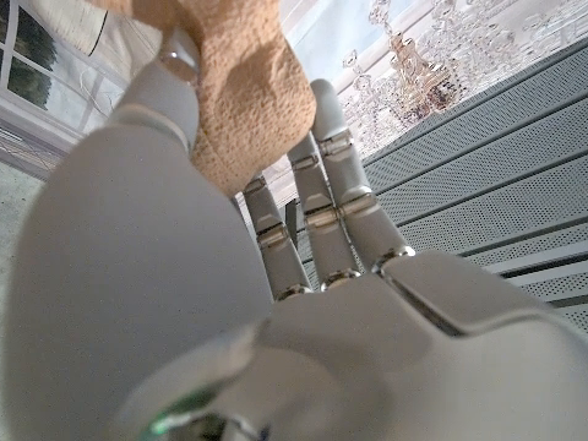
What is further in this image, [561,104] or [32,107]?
[561,104]

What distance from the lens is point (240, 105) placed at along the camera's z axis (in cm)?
10.8

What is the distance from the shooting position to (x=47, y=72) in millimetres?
421

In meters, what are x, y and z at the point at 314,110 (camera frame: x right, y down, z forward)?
(0.008, -0.043, 0.119)

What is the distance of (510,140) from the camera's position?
3.668 feet

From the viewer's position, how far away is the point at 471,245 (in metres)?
1.03

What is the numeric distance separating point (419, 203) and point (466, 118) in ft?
1.29

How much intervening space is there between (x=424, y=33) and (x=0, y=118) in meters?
0.74

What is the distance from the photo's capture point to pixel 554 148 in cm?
102.1

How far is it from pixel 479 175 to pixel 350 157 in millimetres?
1207

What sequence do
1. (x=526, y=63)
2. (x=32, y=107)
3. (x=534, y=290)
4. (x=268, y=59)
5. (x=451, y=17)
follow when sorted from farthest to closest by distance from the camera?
(x=534, y=290) > (x=32, y=107) > (x=526, y=63) > (x=451, y=17) > (x=268, y=59)

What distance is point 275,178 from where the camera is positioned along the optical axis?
0.53m

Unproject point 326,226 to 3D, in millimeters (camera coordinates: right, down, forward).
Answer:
(14, 2, 126)

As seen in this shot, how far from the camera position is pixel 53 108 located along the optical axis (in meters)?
0.47

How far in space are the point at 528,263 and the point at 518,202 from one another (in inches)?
7.89

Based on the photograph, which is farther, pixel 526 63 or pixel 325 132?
pixel 526 63

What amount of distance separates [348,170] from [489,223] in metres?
1.11

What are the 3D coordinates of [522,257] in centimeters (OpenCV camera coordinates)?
(69.3, 10.7, 93.7)

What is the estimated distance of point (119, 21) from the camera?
347 mm

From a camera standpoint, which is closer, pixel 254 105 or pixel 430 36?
pixel 254 105

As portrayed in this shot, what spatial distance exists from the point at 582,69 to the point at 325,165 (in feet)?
4.68

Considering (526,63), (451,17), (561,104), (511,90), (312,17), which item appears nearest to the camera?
(312,17)

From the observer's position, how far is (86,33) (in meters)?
0.36
